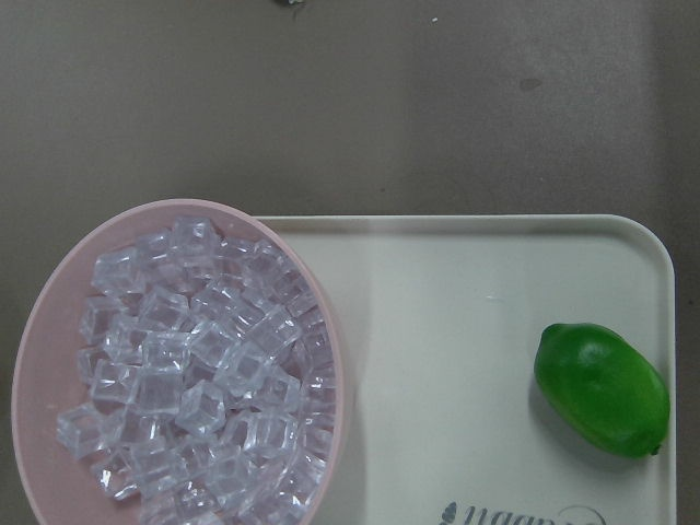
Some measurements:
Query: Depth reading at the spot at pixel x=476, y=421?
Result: Approximately 0.298m.
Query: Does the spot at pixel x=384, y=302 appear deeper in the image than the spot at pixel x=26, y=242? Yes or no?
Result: No.
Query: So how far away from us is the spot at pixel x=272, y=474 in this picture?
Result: Approximately 0.274m.
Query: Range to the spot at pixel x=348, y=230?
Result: Approximately 0.343m.
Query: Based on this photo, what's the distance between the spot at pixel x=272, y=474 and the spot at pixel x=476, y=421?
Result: Approximately 0.120m.
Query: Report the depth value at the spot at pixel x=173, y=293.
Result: Approximately 0.312m.
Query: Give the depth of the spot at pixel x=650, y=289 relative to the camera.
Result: Approximately 0.278m.
